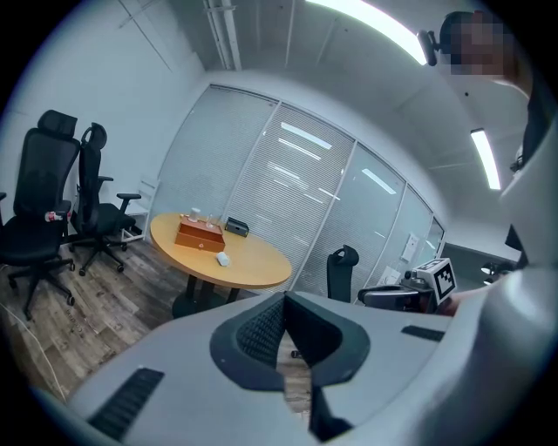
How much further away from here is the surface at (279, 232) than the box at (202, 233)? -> ~0.83 m
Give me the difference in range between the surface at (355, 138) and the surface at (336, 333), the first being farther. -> ~1.37 m
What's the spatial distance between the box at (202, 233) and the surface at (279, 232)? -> ~0.93 m
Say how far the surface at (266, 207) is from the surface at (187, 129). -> ~1.51 m
